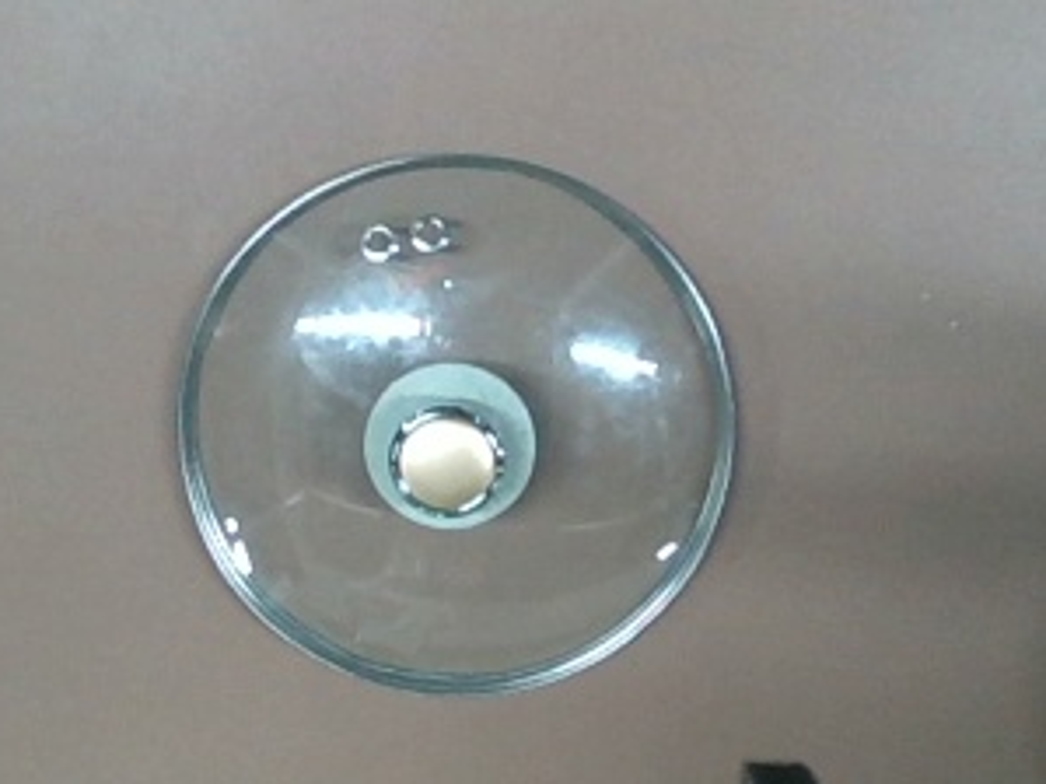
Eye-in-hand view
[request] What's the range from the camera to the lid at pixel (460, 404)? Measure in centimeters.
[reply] 54.8
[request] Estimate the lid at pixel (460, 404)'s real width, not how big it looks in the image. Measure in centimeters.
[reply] 24.2
